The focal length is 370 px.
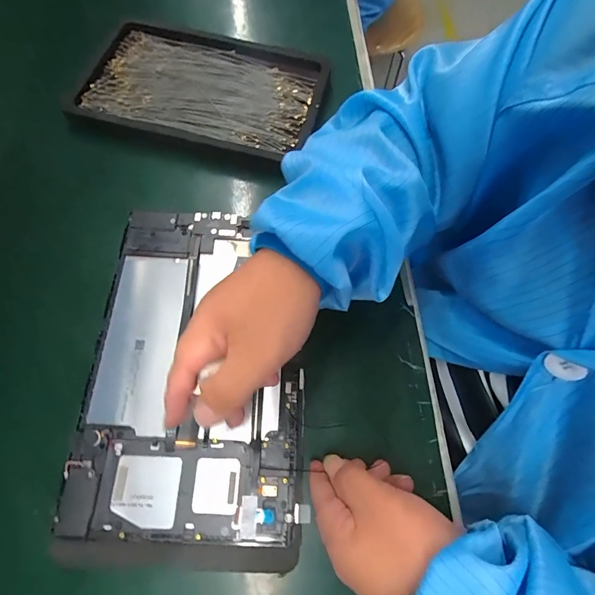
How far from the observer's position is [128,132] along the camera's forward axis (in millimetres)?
368

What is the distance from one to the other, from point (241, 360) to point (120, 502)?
13.7 centimetres

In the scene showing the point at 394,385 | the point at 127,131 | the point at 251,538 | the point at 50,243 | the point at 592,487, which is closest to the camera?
the point at 592,487

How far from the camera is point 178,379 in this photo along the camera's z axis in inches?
7.98

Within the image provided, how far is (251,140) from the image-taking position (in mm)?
371

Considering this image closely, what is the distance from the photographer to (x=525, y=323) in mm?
227

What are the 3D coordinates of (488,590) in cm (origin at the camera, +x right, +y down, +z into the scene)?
(8.1, 12.5, 15.9)

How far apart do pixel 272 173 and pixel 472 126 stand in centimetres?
19.8

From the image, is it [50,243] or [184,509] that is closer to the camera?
[184,509]

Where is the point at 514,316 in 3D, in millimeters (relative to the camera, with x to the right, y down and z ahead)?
(135, 12, 232)

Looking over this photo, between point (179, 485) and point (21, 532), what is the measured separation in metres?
0.117

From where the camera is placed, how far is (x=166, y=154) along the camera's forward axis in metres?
0.375

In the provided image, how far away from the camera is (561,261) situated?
0.209 metres

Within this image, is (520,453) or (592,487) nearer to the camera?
(592,487)

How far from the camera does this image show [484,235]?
0.238 metres

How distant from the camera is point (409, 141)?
24.4cm

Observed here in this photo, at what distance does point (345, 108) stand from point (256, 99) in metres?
0.148

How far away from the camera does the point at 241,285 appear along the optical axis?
0.682ft

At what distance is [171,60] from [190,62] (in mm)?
21

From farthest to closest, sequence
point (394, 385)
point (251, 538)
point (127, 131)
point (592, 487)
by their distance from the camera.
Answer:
1. point (127, 131)
2. point (394, 385)
3. point (251, 538)
4. point (592, 487)

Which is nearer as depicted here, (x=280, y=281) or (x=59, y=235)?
(x=280, y=281)

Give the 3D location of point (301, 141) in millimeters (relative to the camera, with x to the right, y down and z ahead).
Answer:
(4, -157, 375)

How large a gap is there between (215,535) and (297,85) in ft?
1.377
